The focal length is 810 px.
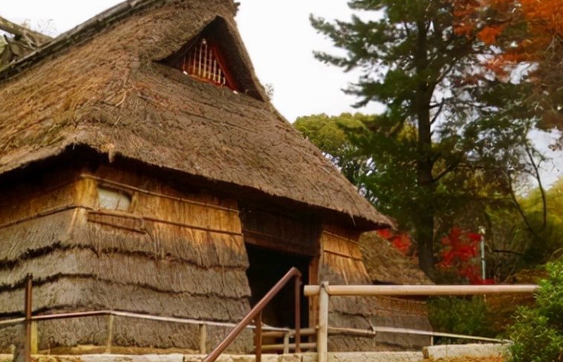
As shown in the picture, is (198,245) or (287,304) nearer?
(198,245)

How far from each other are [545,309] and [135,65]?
9.14 metres

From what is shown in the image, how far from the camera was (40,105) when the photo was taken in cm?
1352

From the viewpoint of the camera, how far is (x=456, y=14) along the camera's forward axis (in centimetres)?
2097

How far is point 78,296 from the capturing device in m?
10.6

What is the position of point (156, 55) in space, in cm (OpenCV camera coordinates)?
(-216, -217, 1402)

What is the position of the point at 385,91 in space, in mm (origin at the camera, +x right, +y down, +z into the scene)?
(2832, -2443, 22048)

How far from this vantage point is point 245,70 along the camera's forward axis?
52.1 feet

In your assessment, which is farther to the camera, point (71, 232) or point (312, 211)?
point (312, 211)

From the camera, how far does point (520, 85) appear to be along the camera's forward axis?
878 inches

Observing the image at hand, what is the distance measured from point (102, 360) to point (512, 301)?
41.6ft

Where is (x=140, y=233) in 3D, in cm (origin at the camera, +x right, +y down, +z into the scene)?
(-200, 74, 1158)

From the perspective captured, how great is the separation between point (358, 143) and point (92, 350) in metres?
13.1

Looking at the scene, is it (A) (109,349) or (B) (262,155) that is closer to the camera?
(A) (109,349)

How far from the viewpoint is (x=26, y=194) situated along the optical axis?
11992 millimetres

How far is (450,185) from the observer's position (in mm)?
22455

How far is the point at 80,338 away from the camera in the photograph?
414 inches

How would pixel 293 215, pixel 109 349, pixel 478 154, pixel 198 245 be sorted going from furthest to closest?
pixel 478 154
pixel 293 215
pixel 198 245
pixel 109 349

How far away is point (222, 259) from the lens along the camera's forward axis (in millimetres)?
12545

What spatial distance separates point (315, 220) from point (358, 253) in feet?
5.73

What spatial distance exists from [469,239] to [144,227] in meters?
15.3

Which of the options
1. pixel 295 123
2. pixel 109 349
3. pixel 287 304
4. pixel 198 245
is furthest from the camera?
pixel 295 123

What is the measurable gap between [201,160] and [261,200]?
1.76 m
